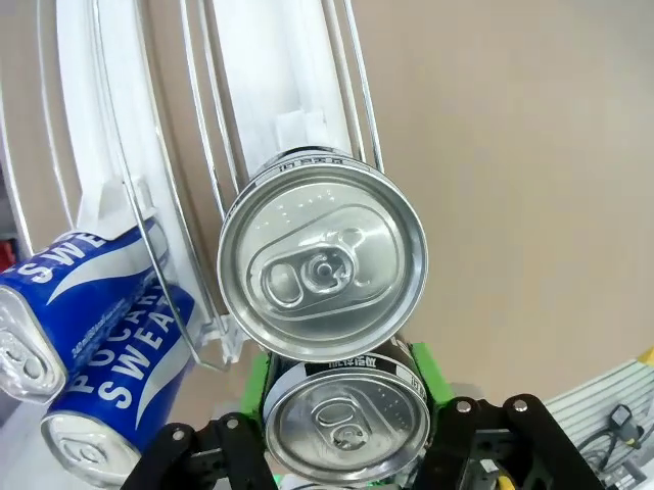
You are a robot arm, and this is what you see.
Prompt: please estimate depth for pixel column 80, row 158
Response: 20 cm

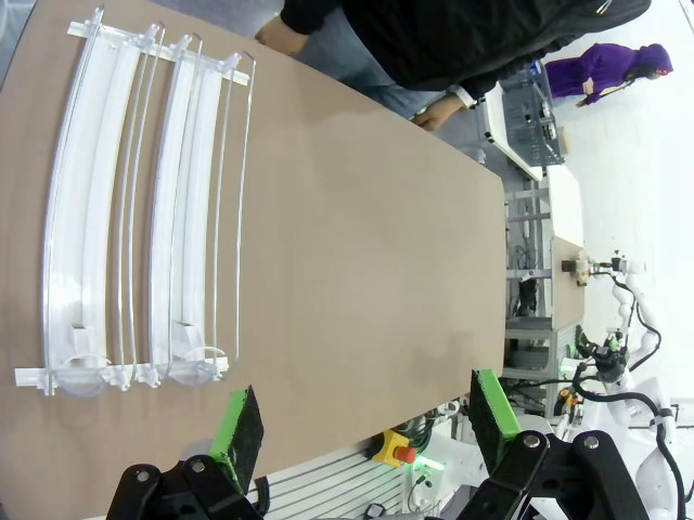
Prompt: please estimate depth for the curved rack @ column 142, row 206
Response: 37 cm

